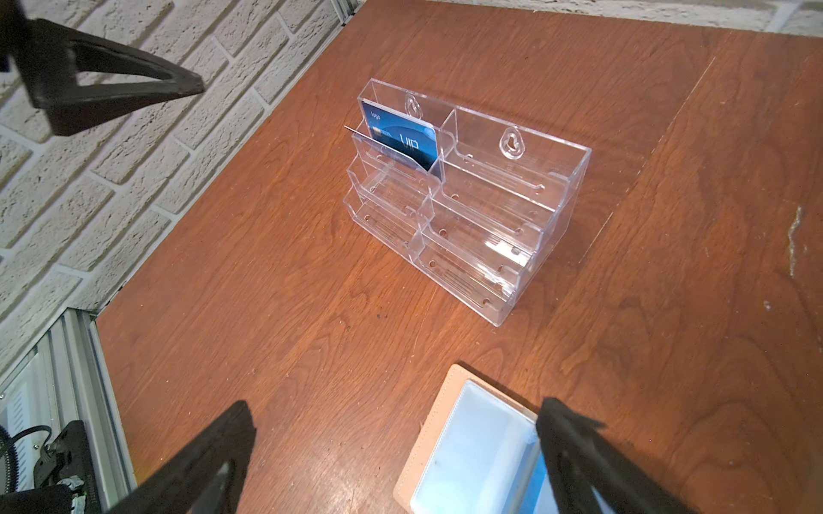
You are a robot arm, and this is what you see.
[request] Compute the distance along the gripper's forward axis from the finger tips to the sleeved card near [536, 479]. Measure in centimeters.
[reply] 4.2 centimeters
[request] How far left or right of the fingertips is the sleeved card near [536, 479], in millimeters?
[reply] 88 millimeters to the right
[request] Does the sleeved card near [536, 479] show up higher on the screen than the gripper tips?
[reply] no
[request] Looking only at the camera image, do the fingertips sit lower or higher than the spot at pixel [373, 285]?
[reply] lower
